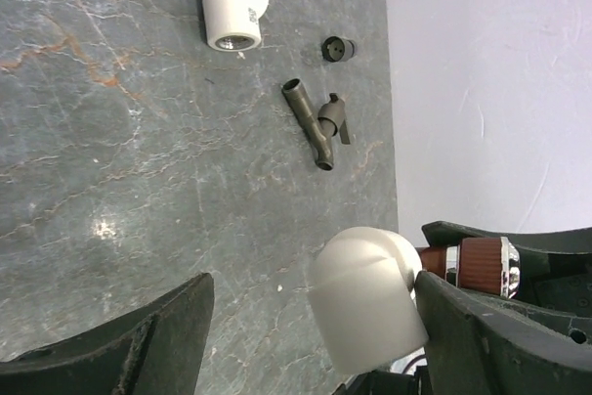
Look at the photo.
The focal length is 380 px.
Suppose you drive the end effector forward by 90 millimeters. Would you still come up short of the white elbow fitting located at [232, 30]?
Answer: yep
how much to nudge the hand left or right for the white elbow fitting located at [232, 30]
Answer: left 55 millimeters
